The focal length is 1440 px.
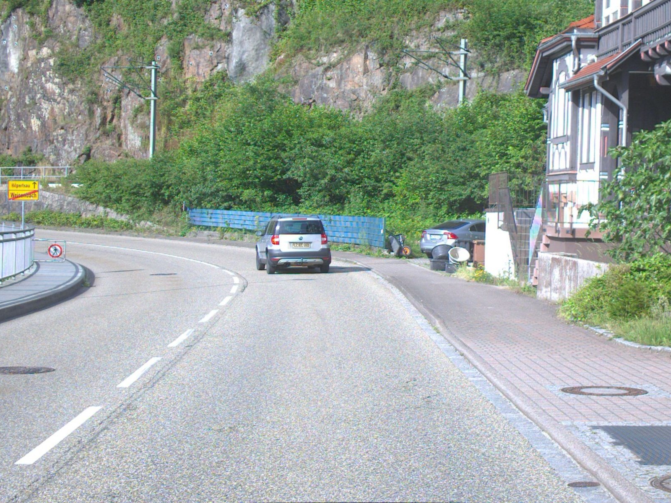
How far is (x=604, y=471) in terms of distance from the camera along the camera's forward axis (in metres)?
9.05

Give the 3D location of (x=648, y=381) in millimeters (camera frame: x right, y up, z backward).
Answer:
(3125, -1290, -14328)

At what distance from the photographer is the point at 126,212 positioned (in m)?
77.7

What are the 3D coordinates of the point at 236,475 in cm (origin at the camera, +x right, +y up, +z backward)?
(-62, -140, -906)

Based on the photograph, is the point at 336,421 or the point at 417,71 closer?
the point at 336,421

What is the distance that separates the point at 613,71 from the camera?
27607 millimetres

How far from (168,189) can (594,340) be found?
193ft

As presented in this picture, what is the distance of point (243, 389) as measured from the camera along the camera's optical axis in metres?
13.9

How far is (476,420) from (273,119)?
2291 inches

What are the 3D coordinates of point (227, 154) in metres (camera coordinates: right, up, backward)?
(-5.19, 4.61, -69.07)

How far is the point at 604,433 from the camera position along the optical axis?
10.6 m

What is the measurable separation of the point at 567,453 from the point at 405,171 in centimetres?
5179

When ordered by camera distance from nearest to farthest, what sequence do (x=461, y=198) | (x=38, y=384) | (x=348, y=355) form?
(x=38, y=384) → (x=348, y=355) → (x=461, y=198)

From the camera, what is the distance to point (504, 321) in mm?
21656

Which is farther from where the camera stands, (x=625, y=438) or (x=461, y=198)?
(x=461, y=198)

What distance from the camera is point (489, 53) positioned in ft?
250

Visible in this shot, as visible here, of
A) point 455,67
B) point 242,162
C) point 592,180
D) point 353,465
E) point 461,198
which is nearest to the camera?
point 353,465

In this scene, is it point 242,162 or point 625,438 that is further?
point 242,162

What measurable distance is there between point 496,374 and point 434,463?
219 inches

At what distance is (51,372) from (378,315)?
948 centimetres

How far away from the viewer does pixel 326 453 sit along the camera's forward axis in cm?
989

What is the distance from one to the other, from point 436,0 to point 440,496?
7282 centimetres

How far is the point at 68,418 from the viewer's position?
1181 cm
